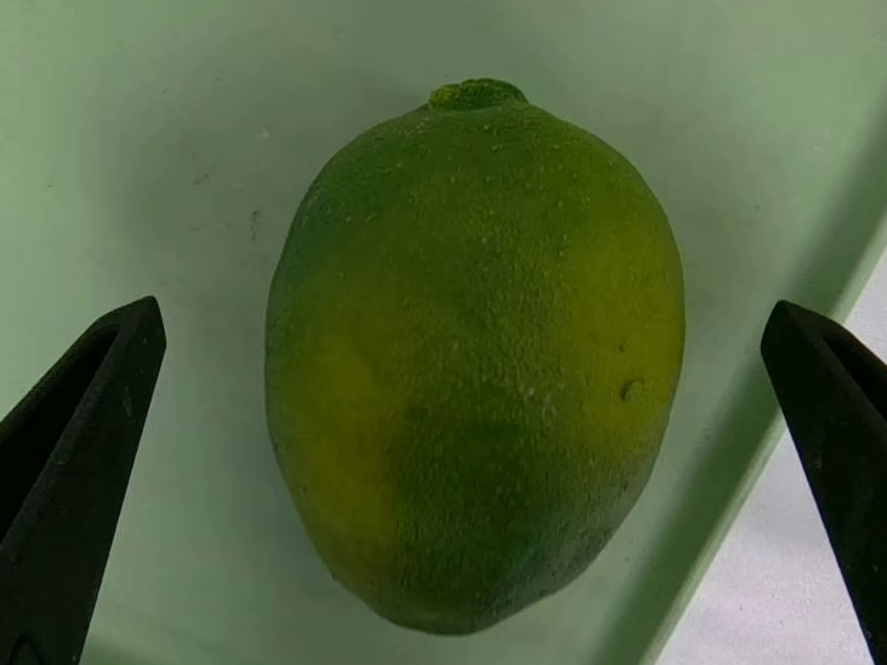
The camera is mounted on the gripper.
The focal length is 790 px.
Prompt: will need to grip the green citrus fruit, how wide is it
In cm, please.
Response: It measures about 6.1 cm.

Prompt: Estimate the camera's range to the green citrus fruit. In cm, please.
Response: About 9.6 cm from the camera.

